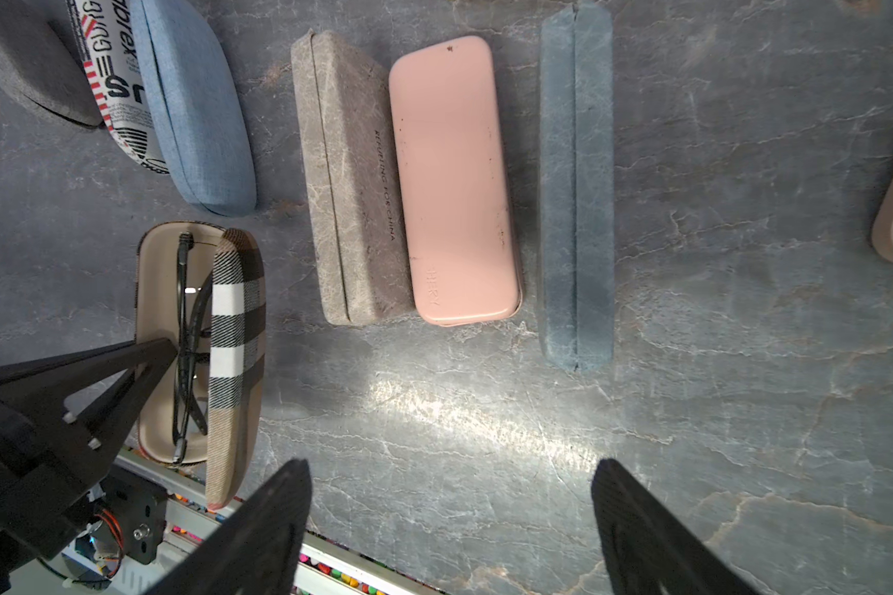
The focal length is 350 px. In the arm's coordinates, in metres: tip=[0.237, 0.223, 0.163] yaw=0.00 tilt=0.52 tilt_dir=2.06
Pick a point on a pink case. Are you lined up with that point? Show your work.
Pink case: at (443, 90)
Going straight down, the gripper lands at: (504, 361)
Offset right in the picture ≈ -0.035 m
Offset up in the picture ≈ 0.161 m
Picture right, in the arm's axes = (cos(yaw), sin(yaw)) = (cos(0.00), sin(0.00)) = (1.000, 0.000)
Picture up, in the arm's axes = (-sin(yaw), cos(yaw)) = (0.000, 1.000)
Move = offset right × picture right + offset up × picture up = -0.035 × (1.000, 0.000) + 0.161 × (0.000, 1.000) = (-0.035, 0.161) m
New position = tip + move = (0.237, 0.223) + (-0.035, 0.161) = (0.202, 0.384) m
Length of the move = √((-0.035)² + 0.161²) = 0.165 m
Lined up (within 0.02 m)? 0.165 ≥ 0.02, so no
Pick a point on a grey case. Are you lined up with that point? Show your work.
Grey case: at (340, 81)
Going straight down, the gripper lands at: (504, 361)
Offset right in the picture ≈ -0.088 m
Offset up in the picture ≈ 0.157 m
Picture right, in the arm's axes = (cos(yaw), sin(yaw)) = (cos(0.00), sin(0.00)) = (1.000, 0.000)
Picture up, in the arm's axes = (-sin(yaw), cos(yaw)) = (0.000, 1.000)
Move = offset right × picture right + offset up × picture up = -0.088 × (1.000, 0.000) + 0.157 × (0.000, 1.000) = (-0.088, 0.157) m
New position = tip + move = (0.237, 0.223) + (-0.088, 0.157) = (0.149, 0.380) m
Length of the move = √((-0.088)² + 0.157²) = 0.180 m
Lined up (within 0.02 m)? 0.180 ≥ 0.02, so no
